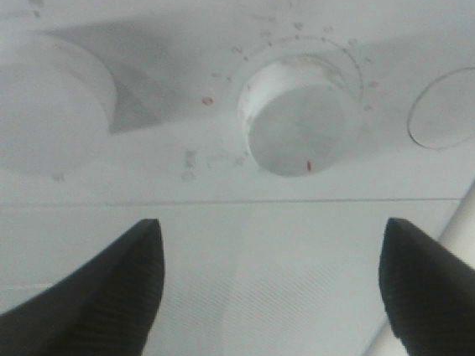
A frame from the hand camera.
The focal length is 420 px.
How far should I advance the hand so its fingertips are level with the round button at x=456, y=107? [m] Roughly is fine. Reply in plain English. In the gripper's forward direction, the gap from the tips to the round button at x=456, y=107 measures 0.05 metres.
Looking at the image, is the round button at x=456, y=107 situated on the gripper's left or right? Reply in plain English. The round button at x=456, y=107 is positioned to the gripper's right.
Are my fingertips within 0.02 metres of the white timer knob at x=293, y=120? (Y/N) N
